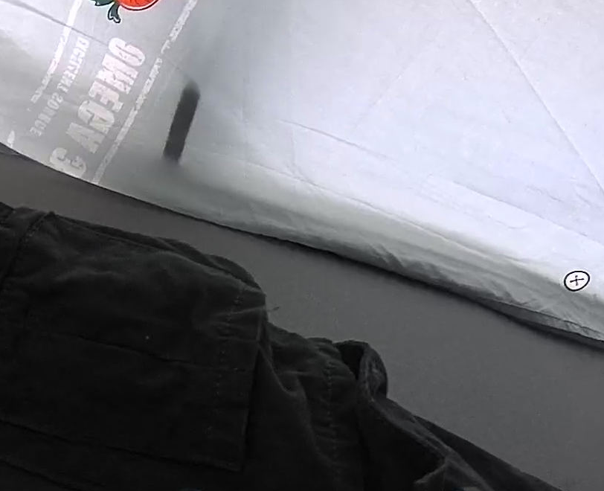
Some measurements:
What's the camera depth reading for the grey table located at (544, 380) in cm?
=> 42.7 centimetres
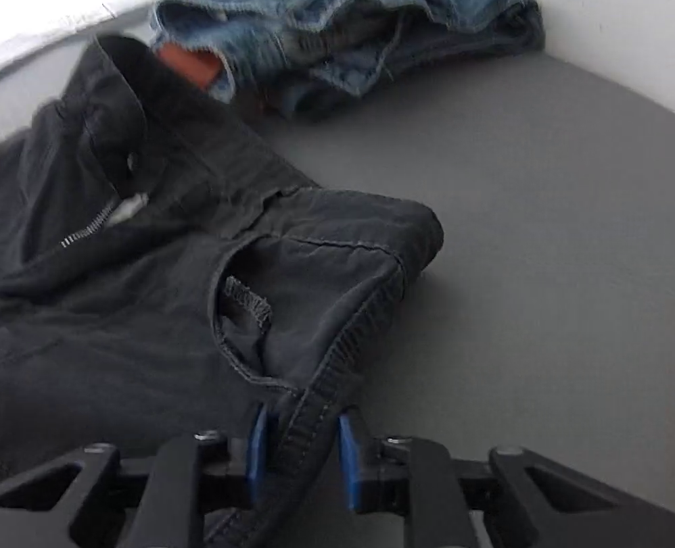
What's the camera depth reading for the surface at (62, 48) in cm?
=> 51.2 centimetres
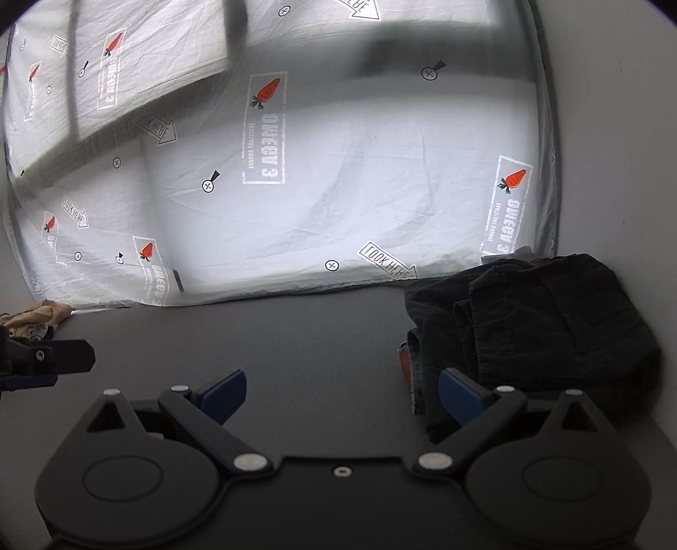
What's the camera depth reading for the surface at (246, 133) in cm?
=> 53.0 centimetres
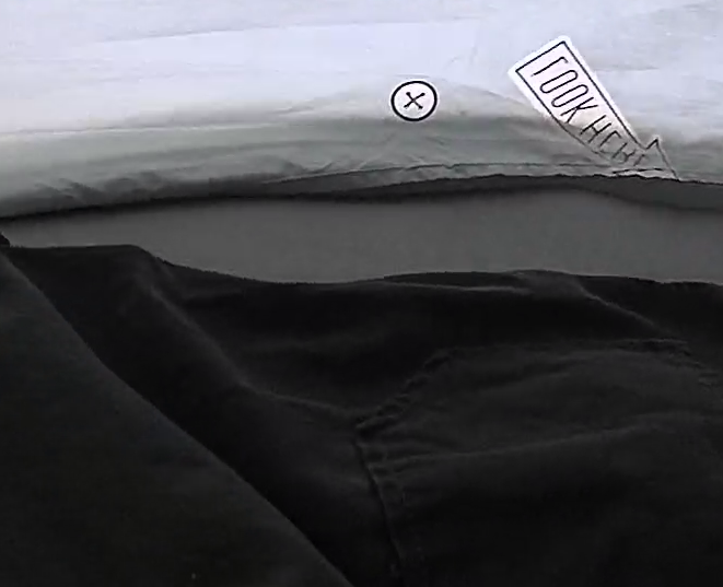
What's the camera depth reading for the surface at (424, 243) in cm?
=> 44.4 centimetres
